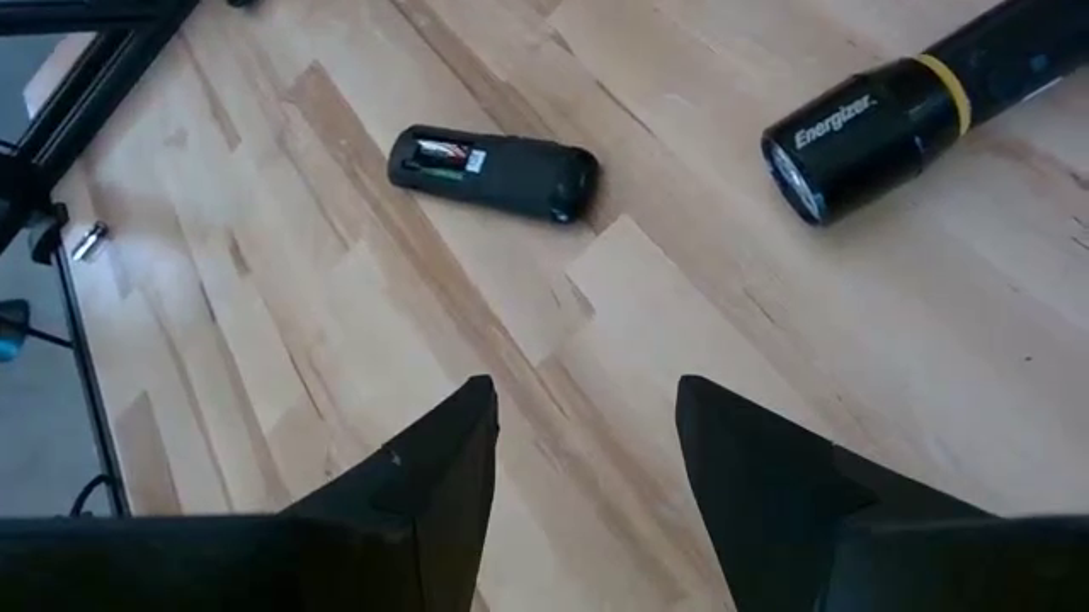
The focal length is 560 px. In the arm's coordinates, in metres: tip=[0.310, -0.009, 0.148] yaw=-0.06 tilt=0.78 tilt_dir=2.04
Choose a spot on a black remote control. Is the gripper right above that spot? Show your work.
Black remote control: at (528, 177)
Spot straight below the gripper: (725, 442)
Offset right in the picture ≈ -0.082 m
Offset up in the picture ≈ 0.136 m
Picture right, in the arm's axes = (cos(yaw), sin(yaw)) = (cos(-0.06), sin(-0.06)) = (0.998, -0.060)
Picture up, in the arm's axes = (-sin(yaw), cos(yaw)) = (0.060, 0.998)
Move = offset right * picture right + offset up * picture up = -0.082 * (0.998, -0.060) + 0.136 * (0.060, 0.998) = (-0.074, 0.141) m
Target = tip + move = (0.310, -0.009) + (-0.074, 0.141) = (0.236, 0.132) m
Length of the move = sqrt((-0.074)^2 + 0.141^2) = 0.159 m
Lined up (within 0.02 m)? 0.159 >= 0.02, so no
